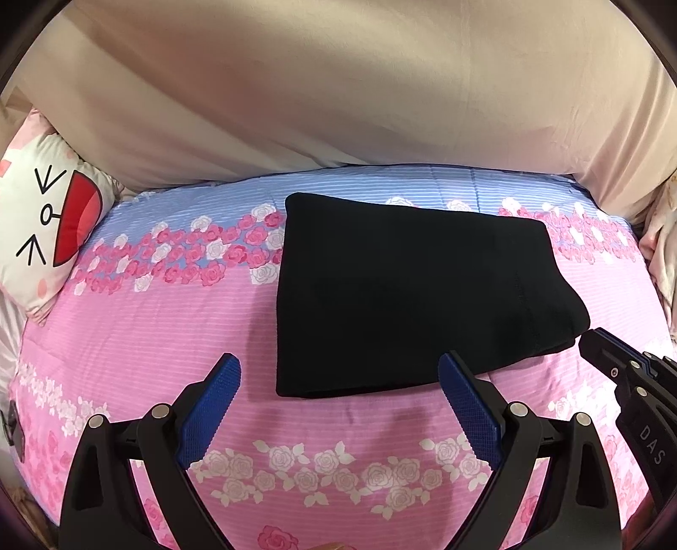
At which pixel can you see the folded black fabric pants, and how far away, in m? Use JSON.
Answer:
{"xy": [406, 296], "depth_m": 0.259}

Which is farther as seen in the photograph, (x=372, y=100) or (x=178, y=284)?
(x=178, y=284)

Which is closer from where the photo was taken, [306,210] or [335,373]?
[335,373]

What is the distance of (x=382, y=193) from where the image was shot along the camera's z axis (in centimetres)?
37.6

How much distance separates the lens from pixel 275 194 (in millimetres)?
388

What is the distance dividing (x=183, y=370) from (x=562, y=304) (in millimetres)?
452

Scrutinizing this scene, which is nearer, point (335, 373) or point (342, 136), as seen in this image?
point (335, 373)

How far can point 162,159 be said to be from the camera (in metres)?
0.334

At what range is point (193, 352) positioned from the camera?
0.813 ft

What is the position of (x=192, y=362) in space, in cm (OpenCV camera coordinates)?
(-15.8, 9.3, 24.1)

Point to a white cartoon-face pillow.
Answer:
(46, 224)

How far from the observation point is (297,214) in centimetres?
32.5

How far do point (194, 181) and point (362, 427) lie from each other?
1.534 ft

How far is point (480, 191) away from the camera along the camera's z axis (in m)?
0.368

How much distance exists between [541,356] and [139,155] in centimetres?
64.8

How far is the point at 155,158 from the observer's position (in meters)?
0.328

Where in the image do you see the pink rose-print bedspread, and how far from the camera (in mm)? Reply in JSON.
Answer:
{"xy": [148, 330], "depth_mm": 263}

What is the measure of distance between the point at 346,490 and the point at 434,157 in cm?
42.3

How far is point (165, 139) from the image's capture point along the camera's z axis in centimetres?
29.6

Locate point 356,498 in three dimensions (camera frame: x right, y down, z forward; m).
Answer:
(0.015, 0.192, 0.164)
